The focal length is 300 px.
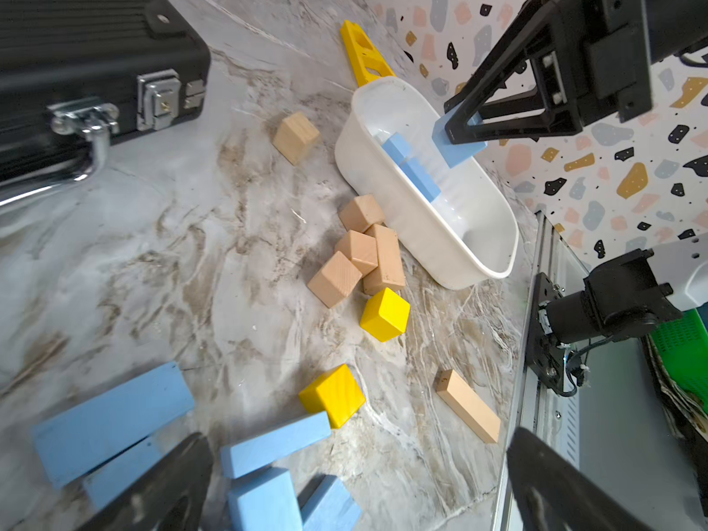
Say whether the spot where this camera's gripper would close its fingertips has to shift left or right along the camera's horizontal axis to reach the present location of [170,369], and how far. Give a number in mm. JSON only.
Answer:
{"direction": "left", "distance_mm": 106}

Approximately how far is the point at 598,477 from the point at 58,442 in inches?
21.47

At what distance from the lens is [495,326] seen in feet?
1.267

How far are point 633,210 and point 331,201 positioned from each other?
669 millimetres

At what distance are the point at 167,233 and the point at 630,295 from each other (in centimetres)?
49.2

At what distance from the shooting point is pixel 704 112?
49.8 centimetres

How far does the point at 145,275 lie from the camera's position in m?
0.195

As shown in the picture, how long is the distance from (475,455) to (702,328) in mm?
671

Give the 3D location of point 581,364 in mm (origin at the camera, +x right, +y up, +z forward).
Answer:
(364, -148, 465)

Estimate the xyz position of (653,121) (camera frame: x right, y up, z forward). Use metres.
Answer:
(0.534, 0.239, 0.529)

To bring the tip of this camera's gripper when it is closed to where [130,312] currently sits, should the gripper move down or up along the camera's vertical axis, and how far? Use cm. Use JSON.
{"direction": "up", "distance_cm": 2.7}

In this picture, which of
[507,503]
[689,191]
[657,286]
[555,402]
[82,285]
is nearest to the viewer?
[82,285]

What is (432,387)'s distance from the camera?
0.937ft

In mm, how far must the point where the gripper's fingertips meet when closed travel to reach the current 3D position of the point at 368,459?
155

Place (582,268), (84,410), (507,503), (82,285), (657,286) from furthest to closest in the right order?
(582,268), (657,286), (507,503), (82,285), (84,410)

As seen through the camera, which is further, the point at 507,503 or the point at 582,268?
the point at 582,268

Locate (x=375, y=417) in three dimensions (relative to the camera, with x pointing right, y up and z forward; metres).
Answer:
(0.017, -0.117, 0.240)

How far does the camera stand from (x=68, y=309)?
0.551 feet

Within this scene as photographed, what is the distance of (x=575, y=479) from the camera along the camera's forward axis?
0.069 m

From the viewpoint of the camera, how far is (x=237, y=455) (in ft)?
0.518

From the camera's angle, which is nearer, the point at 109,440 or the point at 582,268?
the point at 109,440

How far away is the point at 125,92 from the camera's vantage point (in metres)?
0.187

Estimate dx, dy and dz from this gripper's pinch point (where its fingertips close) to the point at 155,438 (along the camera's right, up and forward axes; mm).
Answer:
(-112, -36, 71)

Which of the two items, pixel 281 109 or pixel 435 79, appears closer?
pixel 281 109

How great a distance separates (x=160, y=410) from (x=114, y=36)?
0.204 m

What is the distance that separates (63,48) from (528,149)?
712 mm

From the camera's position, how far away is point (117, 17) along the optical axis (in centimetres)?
19.0
